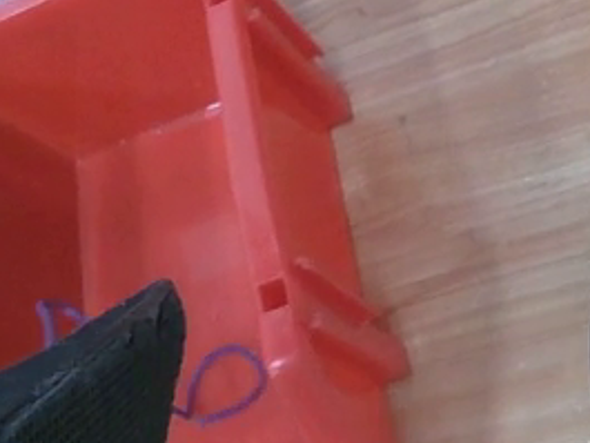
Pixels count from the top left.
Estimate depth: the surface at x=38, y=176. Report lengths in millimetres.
345 millimetres

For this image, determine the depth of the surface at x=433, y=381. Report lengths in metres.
0.277 metres

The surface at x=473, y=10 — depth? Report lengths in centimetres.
31.2 centimetres

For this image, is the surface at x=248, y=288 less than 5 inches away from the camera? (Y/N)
N

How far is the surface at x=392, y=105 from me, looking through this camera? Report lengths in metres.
0.315 metres

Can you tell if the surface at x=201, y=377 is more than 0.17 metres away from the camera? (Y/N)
Y

